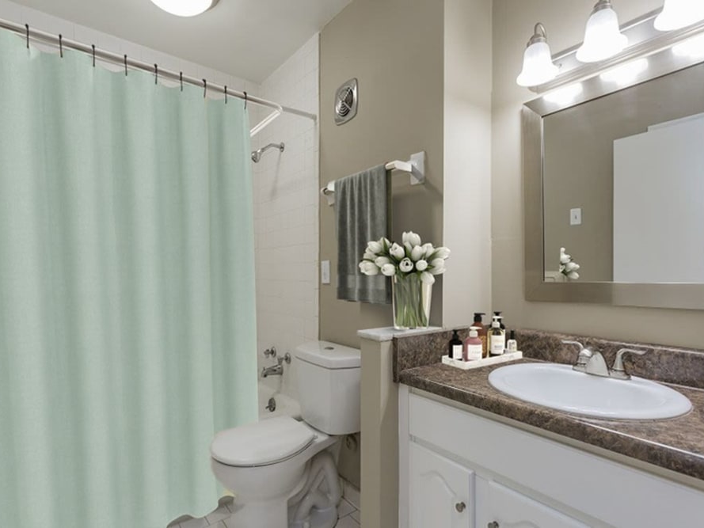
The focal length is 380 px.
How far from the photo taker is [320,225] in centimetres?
221

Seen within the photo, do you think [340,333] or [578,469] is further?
[340,333]

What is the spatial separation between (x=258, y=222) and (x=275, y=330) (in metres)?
0.83

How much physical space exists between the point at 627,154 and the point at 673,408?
0.80 metres

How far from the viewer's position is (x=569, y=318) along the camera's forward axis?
4.43ft

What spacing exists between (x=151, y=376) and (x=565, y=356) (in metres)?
1.58

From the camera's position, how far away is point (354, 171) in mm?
1930

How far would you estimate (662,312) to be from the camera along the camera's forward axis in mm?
1130

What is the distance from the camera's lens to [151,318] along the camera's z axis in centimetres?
155

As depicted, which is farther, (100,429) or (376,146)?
(376,146)

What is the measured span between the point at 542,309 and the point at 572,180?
486 mm

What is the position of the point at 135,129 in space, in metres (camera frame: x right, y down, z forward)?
(-0.87, -0.54, 1.54)

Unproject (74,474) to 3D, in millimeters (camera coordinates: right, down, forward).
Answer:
(-1036, 786, 1428)

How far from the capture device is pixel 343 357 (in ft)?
5.44

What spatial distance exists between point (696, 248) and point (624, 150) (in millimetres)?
376

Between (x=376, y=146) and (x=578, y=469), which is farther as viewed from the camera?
(x=376, y=146)

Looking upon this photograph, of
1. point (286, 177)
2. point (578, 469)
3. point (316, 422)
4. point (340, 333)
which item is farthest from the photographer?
point (286, 177)

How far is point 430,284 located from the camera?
1.38m

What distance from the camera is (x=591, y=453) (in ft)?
2.61

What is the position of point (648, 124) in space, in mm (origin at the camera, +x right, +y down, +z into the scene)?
(934, -439, 1171)

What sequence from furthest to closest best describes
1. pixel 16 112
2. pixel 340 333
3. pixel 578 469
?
pixel 340 333 > pixel 16 112 > pixel 578 469

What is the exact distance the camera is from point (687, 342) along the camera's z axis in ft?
3.54

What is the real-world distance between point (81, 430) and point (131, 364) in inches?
10.7
